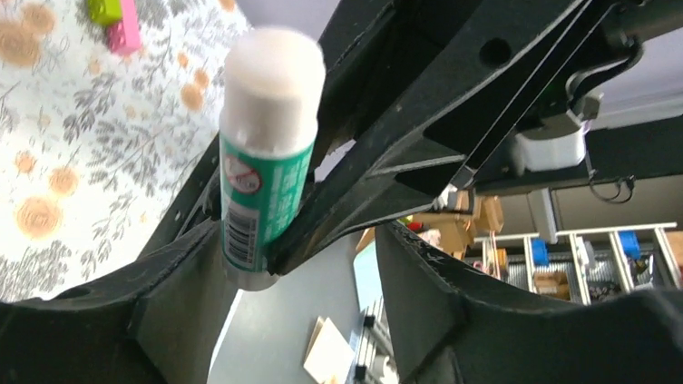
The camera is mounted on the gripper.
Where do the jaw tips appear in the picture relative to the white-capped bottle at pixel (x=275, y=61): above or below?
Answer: Below.
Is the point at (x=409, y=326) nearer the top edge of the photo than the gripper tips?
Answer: No.
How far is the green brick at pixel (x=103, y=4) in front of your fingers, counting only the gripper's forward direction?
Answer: Roughly 34.3 cm.
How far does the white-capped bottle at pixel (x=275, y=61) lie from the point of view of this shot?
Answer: Roughly 6.5 cm.
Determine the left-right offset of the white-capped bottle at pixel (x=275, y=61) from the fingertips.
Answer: 0.3 cm left.
